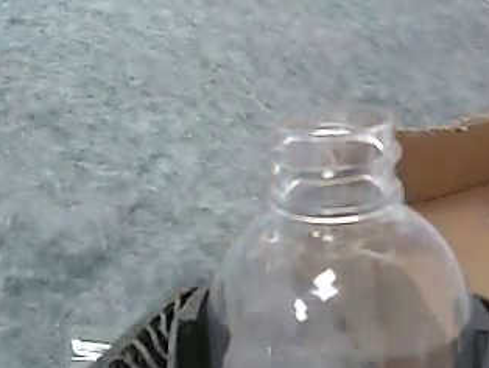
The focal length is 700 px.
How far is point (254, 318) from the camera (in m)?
0.11
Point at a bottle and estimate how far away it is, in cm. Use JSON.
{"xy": [340, 298], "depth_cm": 10.6}
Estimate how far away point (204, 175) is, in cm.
31.4
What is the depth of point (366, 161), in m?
0.10
